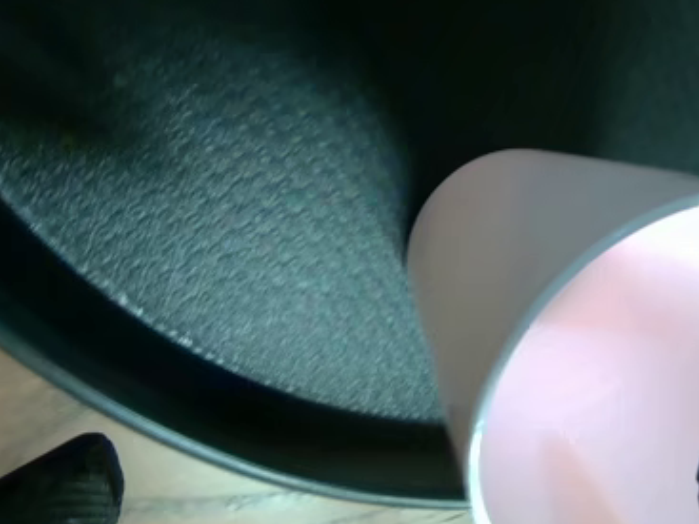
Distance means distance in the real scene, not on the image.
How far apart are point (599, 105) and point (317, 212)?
0.266ft

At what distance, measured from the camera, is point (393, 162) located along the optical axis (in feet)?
0.520

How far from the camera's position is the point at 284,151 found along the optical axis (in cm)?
15.3

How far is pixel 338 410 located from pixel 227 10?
111mm

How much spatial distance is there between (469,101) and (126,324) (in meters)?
0.103

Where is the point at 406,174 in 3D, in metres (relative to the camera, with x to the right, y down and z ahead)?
(0.015, -0.023, 0.160)

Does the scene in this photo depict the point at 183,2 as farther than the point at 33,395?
No

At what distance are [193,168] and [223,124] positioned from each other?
0.013 meters

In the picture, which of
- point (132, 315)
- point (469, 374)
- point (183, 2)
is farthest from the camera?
point (132, 315)

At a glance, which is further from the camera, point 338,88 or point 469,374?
point 338,88

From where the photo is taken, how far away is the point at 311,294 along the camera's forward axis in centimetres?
16.9

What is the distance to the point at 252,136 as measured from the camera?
0.151m

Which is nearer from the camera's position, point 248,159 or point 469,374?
point 469,374

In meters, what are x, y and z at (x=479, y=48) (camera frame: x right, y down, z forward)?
(0.033, -0.053, 0.151)

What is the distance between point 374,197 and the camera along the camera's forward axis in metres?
0.161

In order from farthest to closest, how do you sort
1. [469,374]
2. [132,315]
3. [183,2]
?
[132,315]
[183,2]
[469,374]

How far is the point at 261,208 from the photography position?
15.8 centimetres

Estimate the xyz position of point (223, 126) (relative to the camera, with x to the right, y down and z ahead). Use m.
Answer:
(-0.029, -0.032, 0.149)

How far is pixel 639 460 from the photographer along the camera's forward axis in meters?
0.127

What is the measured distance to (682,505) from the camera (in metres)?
0.115

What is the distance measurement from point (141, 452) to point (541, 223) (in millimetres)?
138

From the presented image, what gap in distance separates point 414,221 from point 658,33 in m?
0.082

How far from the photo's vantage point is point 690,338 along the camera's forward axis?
0.427 feet
